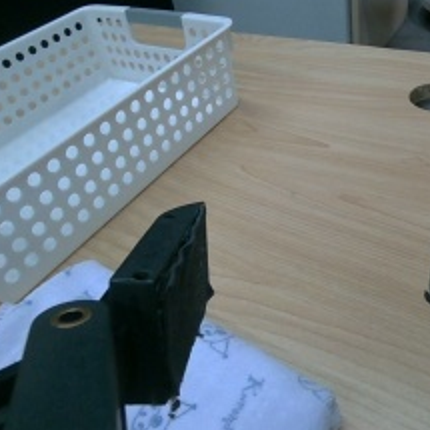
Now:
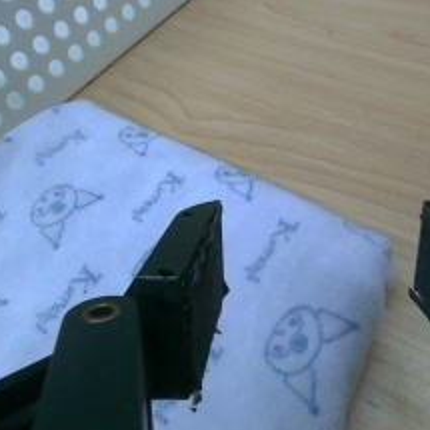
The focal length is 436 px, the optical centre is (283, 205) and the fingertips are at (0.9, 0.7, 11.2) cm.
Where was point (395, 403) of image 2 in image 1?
out of view
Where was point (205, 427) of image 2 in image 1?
out of view
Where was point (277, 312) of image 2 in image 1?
out of view
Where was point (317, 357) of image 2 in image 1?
out of view
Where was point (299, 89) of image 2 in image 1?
[267, 246]
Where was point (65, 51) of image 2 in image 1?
[75, 215]
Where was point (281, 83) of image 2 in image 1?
[252, 240]
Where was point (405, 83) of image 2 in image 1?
[351, 241]
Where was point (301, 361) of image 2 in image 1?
out of view
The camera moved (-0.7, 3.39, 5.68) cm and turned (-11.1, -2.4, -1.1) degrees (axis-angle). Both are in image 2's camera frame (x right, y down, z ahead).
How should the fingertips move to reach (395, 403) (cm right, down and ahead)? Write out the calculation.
Same point in image 1: out of view, so can't triangulate
Depth ~ 14.2 cm
Right of the camera = (x - centre x) * depth / focal length = (395 - 283) * 14.2 / 436 = 3.6 cm
Down from the camera = (y - centre y) * depth / focal length = (403 - 205) * 14.2 / 436 = 6.4 cm
From the fingertips = (right, down, depth) - fingertips = (3.6, 6.4, 14.2) - (0.9, 0.7, 11.2) = (2.7, 5.7, 3.0) cm
Between the fingers? no
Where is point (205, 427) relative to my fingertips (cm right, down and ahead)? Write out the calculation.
Same point in image 1: out of view, so can't triangulate
Depth ~ 12.2 cm
Right of the camera = (x - centre x) * depth / focal length = (205 - 283) * 12.2 / 436 = -2.2 cm
Down from the camera = (y - centre y) * depth / focal length = (427 - 205) * 12.2 / 436 = 6.2 cm
From the fingertips = (right, down, depth) - fingertips = (-2.2, 6.2, 12.2) - (0.9, 0.7, 11.2) = (-3.1, 5.5, 1.0) cm
Between the fingers? no
